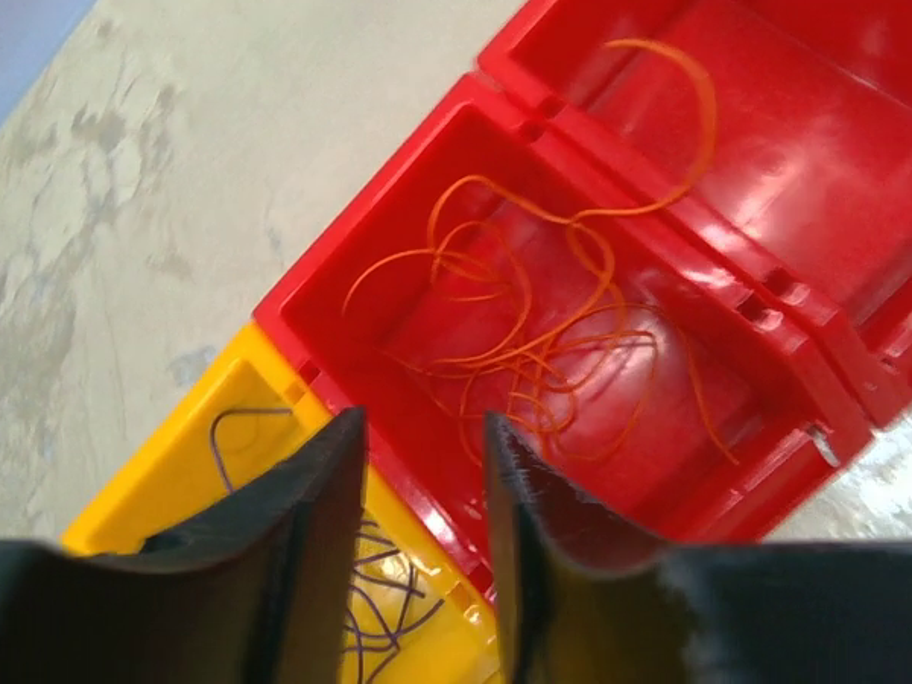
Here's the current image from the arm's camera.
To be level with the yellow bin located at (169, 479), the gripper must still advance 2.9 centimetres.
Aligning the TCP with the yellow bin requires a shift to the left.
